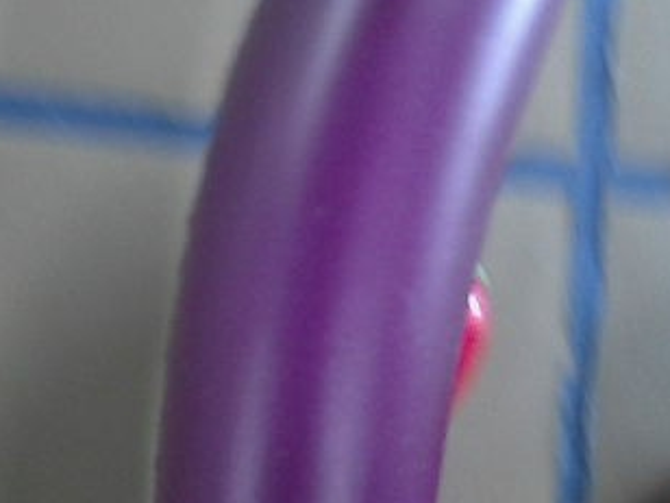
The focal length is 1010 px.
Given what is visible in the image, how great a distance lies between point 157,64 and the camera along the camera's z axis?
28.4 cm

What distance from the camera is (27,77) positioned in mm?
276

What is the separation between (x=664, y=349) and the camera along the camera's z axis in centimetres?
30.7

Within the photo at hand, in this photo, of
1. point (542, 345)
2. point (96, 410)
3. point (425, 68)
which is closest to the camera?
point (425, 68)

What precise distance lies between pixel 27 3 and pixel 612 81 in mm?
172

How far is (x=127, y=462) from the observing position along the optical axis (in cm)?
27.5

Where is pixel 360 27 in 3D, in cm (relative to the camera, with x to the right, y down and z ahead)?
(0.3, -2.9, 13.1)

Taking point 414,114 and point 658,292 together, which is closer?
point 414,114

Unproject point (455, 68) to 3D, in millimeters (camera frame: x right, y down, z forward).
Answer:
(15, -23, 133)

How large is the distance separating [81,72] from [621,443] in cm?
18.6

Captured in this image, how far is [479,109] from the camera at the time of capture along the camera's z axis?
13.5 cm

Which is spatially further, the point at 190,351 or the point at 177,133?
the point at 177,133

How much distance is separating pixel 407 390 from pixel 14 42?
7.40 inches

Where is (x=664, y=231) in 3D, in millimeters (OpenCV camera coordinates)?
(95, -6, 310)

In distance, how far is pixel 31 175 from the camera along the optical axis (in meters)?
0.275

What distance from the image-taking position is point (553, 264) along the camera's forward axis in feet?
0.994

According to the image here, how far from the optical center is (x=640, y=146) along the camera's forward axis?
311 mm

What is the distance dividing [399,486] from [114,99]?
0.175 meters

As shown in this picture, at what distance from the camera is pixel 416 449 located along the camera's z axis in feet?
0.460

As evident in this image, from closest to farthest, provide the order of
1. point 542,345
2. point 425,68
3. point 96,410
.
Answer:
1. point 425,68
2. point 96,410
3. point 542,345

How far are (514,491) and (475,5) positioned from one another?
0.629ft

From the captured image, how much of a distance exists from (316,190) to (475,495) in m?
0.182
